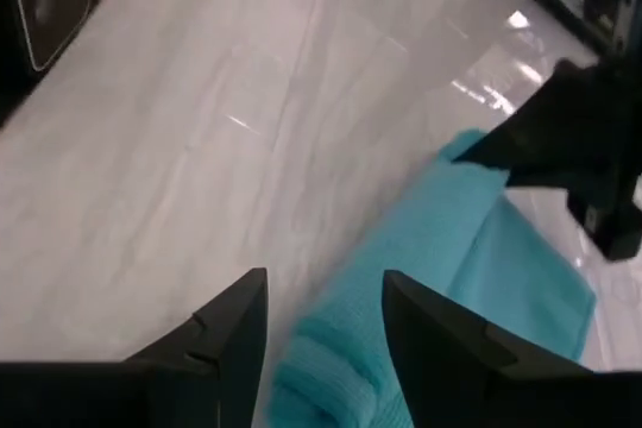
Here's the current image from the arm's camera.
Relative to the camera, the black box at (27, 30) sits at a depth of 0.124 meters.
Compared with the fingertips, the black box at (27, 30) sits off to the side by 0.096 meters to the left.
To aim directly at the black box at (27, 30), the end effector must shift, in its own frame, up.
